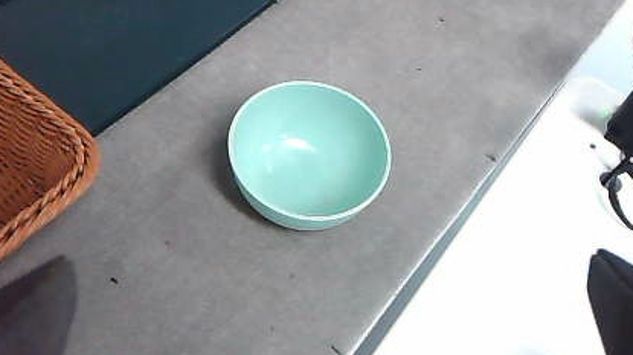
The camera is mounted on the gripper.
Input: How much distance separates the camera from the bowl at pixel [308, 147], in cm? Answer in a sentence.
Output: Measured from the camera, the bowl at pixel [308, 147] is 56.1 centimetres away.
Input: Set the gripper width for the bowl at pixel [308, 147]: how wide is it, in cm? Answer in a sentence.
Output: The true width of the bowl at pixel [308, 147] is 12.2 centimetres.
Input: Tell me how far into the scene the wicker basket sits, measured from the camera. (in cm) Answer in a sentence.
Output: The picture puts the wicker basket at a depth of 49.2 centimetres.
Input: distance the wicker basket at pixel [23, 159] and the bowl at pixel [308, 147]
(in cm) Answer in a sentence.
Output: The straight-line distance between the wicker basket at pixel [23, 159] and the bowl at pixel [308, 147] is 21.1 centimetres.
